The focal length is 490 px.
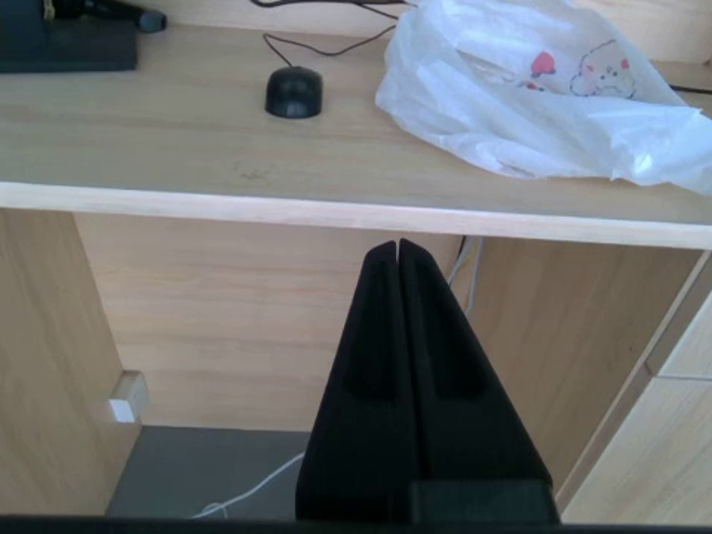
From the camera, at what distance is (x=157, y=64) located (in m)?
0.531

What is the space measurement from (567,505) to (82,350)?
876 millimetres

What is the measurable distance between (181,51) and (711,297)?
0.602 metres

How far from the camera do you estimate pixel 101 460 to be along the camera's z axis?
1.022 meters

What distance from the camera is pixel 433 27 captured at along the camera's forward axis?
419 mm

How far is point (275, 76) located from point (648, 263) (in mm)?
369

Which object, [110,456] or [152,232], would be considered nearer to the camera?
[152,232]

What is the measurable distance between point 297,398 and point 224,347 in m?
0.229

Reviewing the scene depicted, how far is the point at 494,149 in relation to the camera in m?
0.343

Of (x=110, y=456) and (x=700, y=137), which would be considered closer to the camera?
(x=700, y=137)

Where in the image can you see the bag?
(558, 89)

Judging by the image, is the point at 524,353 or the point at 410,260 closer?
the point at 410,260

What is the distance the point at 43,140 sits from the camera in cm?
34.2

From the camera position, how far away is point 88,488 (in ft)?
3.203

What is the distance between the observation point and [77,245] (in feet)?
2.909

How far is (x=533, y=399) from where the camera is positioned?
0.619 meters

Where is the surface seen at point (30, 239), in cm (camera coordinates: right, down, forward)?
(-52.6, -4.4, 76.6)

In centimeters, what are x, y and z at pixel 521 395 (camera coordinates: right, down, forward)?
(23.1, 18.1, 66.0)
